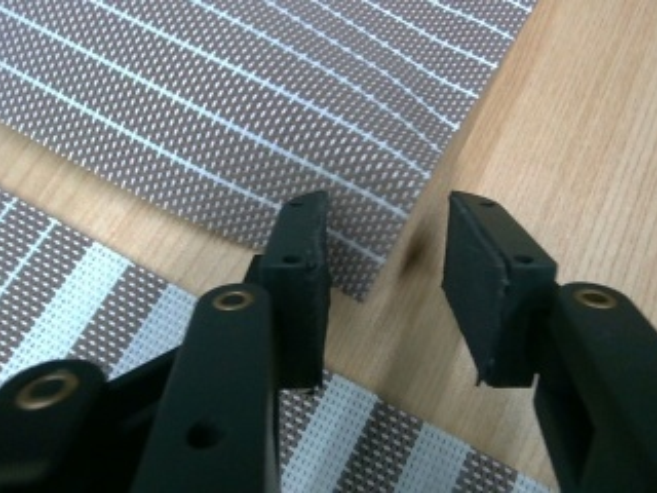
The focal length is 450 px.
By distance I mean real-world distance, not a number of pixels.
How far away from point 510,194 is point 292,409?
8.0 cm

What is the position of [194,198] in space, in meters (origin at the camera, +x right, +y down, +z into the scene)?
(-0.035, -0.013, 0.121)

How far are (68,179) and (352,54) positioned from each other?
3.42 inches

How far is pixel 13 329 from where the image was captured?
11.2 centimetres

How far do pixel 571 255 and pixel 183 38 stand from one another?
4.90 inches

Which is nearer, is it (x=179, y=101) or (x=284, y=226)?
(x=284, y=226)

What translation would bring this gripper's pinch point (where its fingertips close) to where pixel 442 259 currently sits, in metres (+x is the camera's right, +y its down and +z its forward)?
(0.017, 0.008, 0.008)

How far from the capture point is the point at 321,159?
119 mm

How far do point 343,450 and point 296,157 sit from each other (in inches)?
2.91

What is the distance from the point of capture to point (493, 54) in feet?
0.434

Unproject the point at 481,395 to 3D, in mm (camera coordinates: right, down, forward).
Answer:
(37, 36, 104)

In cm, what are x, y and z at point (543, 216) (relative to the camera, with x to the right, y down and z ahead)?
(5.8, -0.8, 11.7)

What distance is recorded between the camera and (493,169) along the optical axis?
0.399 ft

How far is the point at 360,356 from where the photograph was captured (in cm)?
10.8

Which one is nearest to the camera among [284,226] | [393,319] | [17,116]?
[284,226]

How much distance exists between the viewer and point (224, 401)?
0.052m

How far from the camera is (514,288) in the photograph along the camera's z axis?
73 millimetres

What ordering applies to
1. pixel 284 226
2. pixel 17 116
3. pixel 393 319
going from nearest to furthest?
pixel 284 226
pixel 393 319
pixel 17 116

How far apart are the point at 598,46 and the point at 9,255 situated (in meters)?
0.178

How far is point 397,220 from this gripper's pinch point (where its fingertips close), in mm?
9

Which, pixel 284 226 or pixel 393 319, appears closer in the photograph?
pixel 284 226

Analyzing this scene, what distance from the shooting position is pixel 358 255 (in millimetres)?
115

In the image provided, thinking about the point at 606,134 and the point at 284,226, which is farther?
the point at 606,134

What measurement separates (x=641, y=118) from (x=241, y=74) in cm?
11.8

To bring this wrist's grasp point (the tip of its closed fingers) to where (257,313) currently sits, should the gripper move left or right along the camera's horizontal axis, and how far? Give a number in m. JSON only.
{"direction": "left", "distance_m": 0.023}

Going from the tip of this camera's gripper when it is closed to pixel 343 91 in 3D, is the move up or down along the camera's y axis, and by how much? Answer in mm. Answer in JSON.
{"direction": "up", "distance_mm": 39}

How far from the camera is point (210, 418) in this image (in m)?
0.050
